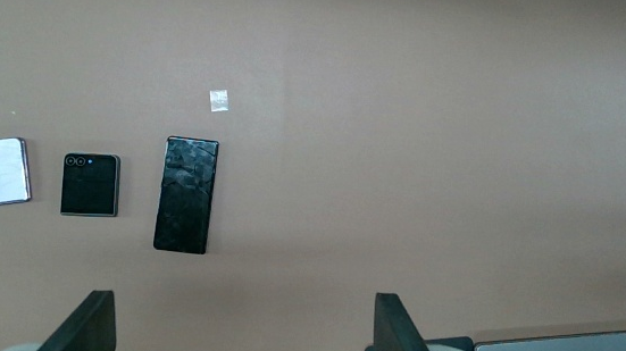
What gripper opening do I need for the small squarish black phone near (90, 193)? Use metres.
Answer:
0.073
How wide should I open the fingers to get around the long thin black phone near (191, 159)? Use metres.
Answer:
0.070
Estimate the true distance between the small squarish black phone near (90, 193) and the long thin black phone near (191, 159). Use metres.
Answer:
0.142
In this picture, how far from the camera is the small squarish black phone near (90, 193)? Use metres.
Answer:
0.593
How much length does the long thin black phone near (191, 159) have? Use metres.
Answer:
0.157
